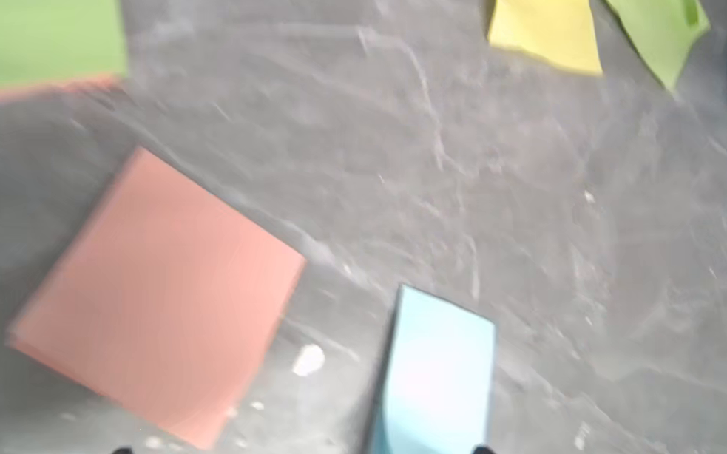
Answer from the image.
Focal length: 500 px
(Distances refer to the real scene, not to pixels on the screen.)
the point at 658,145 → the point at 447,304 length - 18.1 cm.
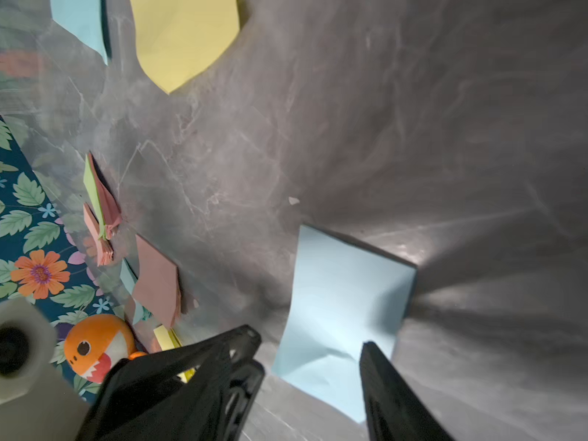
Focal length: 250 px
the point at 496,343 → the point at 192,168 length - 16.3 cm.
